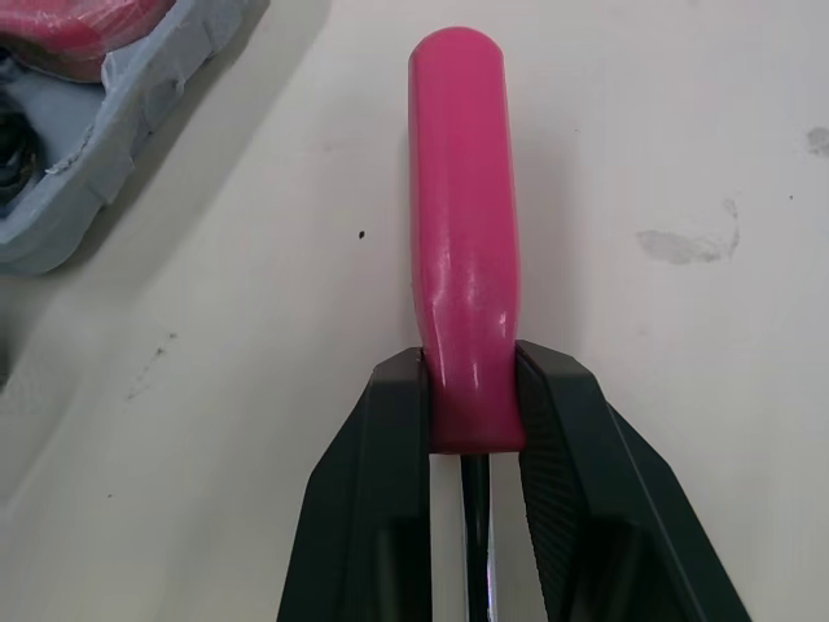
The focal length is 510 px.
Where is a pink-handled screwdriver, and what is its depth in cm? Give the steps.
Location: (461, 195)
Edges: (418, 326), (514, 323)
Size in pixels = √((514 - 418)² + (326 - 323)²) = 96 px
Physical size ≈ 1.8 cm
Depth = focal length · physical size / size in pixels = 510 · 1.8 / 96 = 9.6 cm
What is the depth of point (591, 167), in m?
0.129
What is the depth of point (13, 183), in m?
0.122
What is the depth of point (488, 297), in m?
0.092
